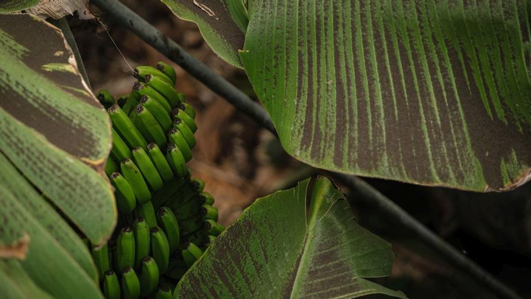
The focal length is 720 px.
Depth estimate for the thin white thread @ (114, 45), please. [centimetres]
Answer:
approx. 179.2 centimetres
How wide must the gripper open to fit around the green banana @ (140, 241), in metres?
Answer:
approx. 0.033 metres
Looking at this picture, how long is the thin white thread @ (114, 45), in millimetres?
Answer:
approx. 159 millimetres
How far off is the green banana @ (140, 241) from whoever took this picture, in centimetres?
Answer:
approx. 164.8 centimetres
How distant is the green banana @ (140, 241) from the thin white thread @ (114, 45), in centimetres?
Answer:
approx. 50.1 centimetres
